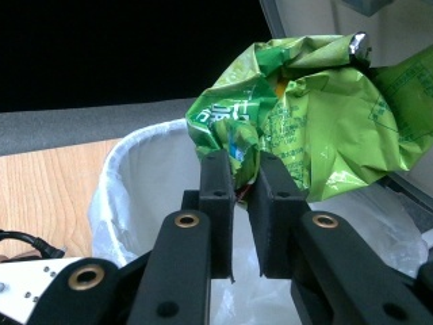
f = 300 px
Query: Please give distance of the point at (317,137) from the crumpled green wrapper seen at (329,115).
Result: around 1.1 centimeters
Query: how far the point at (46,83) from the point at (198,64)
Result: around 67.1 centimeters
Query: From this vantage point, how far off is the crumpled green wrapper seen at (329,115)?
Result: around 12.7 centimeters
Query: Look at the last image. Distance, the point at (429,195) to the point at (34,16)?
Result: around 126.3 centimeters
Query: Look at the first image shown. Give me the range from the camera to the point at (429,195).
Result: around 19.7 centimeters
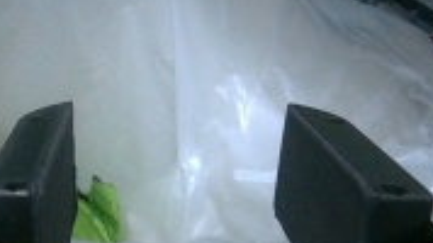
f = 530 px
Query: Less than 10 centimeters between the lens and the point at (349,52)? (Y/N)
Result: N
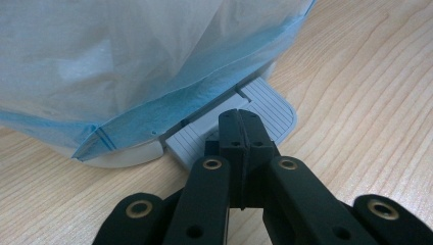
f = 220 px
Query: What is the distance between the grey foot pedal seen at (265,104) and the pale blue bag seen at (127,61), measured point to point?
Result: around 8.0 centimeters
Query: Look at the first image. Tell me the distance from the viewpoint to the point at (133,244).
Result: around 16.0 centimeters
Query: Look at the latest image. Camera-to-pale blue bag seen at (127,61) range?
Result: around 5.5 centimeters
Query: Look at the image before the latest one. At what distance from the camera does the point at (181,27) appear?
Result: around 29.2 centimeters
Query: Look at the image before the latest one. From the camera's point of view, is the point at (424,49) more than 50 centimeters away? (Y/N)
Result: N
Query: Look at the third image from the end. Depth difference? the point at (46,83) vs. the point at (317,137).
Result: around 108.7 centimeters
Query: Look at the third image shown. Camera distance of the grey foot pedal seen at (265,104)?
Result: around 11.8 centimeters
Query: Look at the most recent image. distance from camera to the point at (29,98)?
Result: around 5.1 centimeters
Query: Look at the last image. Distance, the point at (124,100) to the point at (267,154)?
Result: around 4.7 centimeters
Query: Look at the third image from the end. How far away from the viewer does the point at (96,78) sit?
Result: around 128.1 centimeters
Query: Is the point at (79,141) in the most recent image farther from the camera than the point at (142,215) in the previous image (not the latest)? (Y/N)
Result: N
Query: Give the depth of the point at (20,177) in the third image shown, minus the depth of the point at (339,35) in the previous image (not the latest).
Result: -13.4 centimeters
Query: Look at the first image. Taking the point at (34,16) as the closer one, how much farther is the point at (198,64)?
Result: around 38.9 centimeters
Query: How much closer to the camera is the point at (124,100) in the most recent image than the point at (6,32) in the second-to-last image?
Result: 18.2 centimeters
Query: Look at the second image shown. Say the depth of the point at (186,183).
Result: around 32.9 centimeters
